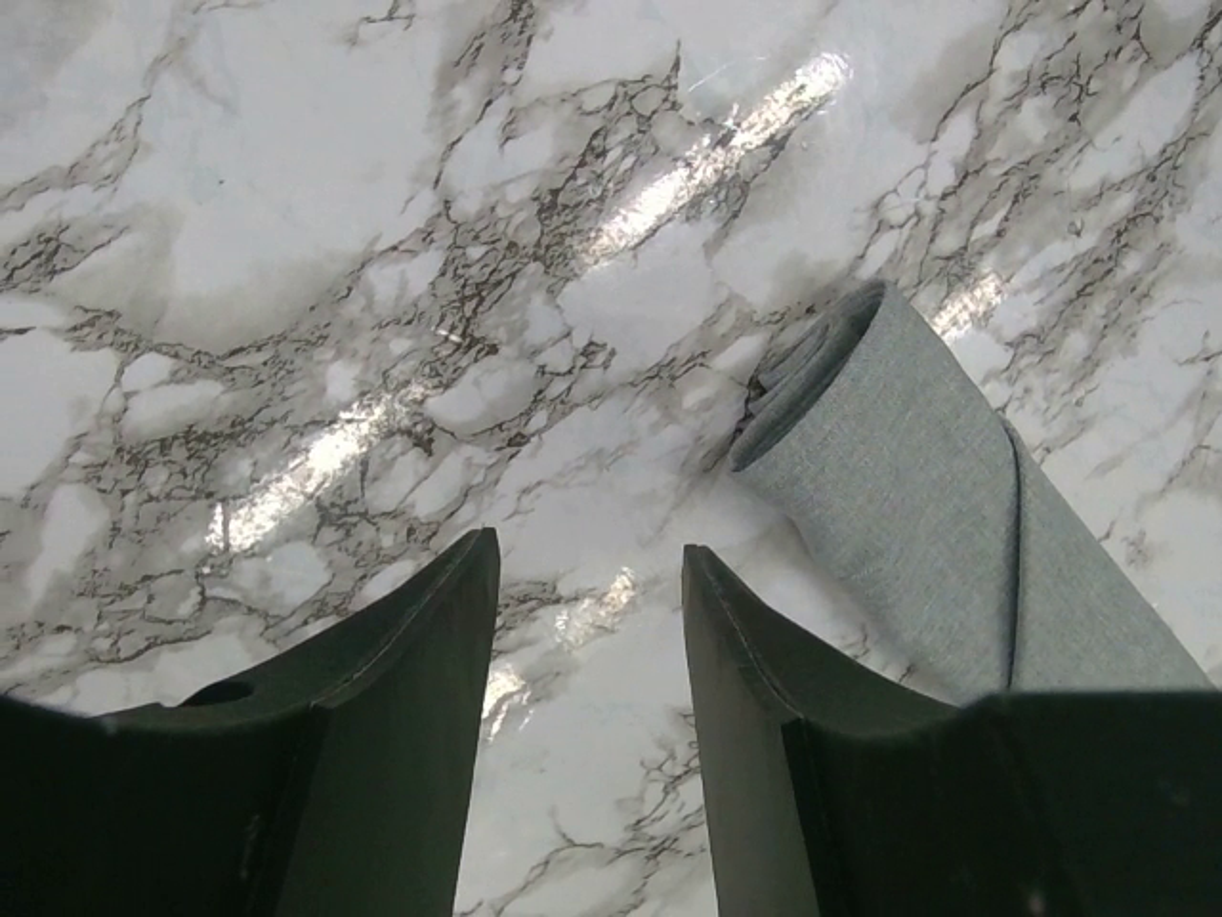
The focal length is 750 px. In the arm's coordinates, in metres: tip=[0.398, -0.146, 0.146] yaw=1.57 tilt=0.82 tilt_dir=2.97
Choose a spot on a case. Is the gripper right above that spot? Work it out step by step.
Case: pixel (917, 514)
Where the gripper would land: (537, 495)
Gap right in the picture ≈ 0.140 m
Gap up in the picture ≈ -0.008 m
Picture right, in the arm's axes = (cos(yaw), sin(yaw)) = (cos(1.57), sin(1.57)) = (0.001, 1.000)
Picture up, in the arm's axes = (-sin(yaw), cos(yaw)) = (-1.000, 0.001)
Move = gap right × picture right + gap up × picture up = 0.140 × (0.001, 1.000) + (-0.008) × (-1.000, 0.001) = (0.008, 0.140) m
New position = tip + move = (0.398, -0.146) + (0.008, 0.140) = (0.406, -0.006) m
Distance to move = √(0.008² + 0.140²) = 0.140 m
Lined up (within 0.02 m)? 0.140 ≥ 0.02, so no
